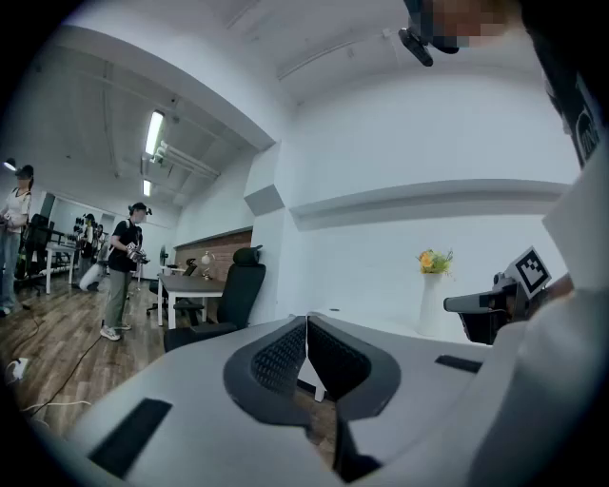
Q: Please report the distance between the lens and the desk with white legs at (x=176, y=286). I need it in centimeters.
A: 95.8 cm
